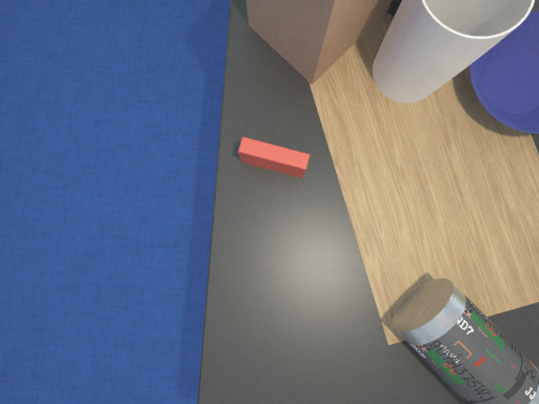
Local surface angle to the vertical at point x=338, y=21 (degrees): 0
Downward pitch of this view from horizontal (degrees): 84
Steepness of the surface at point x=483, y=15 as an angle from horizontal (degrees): 88
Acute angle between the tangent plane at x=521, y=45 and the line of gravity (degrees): 50
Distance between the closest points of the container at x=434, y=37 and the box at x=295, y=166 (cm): 11.3
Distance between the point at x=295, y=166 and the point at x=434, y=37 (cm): 14.7
